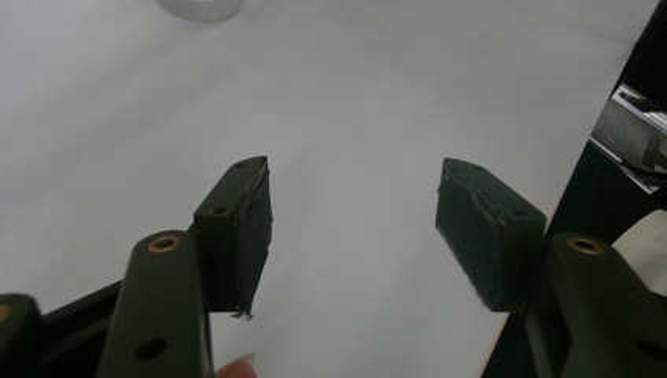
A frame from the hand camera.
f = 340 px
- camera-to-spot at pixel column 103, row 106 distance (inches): 7.2
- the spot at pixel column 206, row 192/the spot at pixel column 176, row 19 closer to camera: spot at pixel column 206, row 192
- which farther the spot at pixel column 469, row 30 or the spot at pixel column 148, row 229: spot at pixel column 469, row 30
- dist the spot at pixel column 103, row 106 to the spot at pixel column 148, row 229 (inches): 3.0
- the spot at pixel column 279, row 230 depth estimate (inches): 7.1
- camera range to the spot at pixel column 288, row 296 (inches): 6.6
